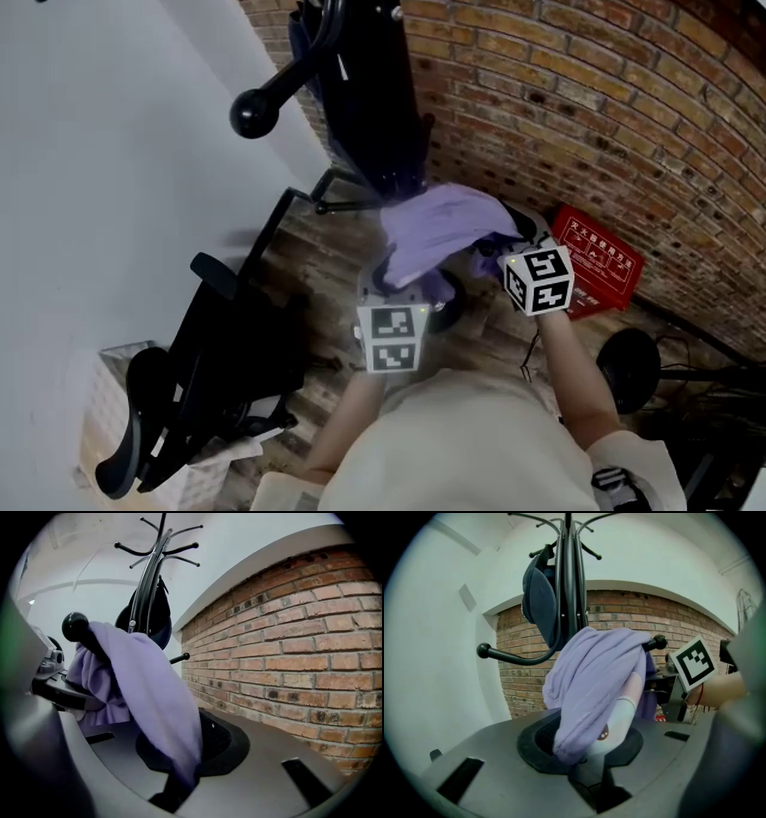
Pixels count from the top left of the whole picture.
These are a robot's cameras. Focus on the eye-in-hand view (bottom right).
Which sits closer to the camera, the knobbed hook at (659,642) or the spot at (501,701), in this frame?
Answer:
knobbed hook at (659,642)
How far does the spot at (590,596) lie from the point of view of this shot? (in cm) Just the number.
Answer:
50.0
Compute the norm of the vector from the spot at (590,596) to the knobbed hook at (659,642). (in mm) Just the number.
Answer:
577
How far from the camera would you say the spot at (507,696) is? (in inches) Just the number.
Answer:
26.8
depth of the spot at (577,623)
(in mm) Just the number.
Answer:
136
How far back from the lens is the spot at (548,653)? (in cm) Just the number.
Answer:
13.5
